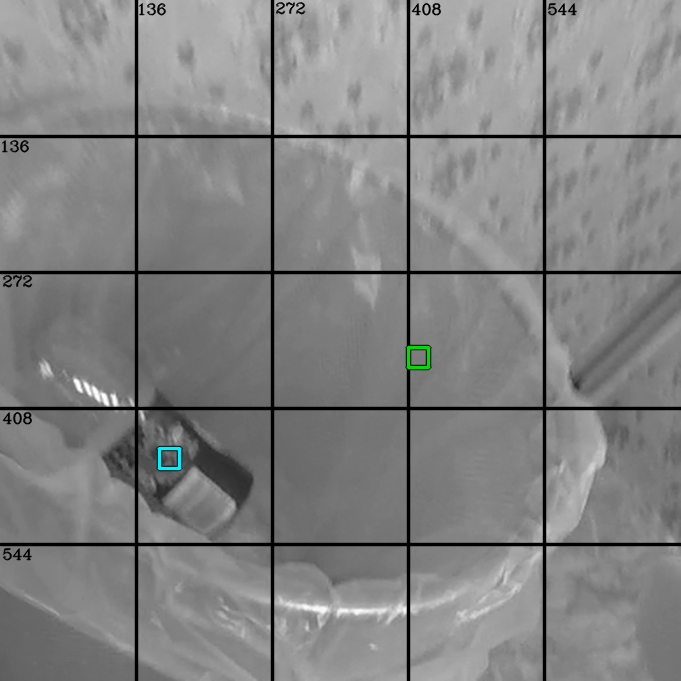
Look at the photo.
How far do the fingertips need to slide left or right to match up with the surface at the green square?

6.7cm to the right

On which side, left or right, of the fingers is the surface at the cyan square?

Left

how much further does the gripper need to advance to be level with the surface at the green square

Approx. 26.4cm

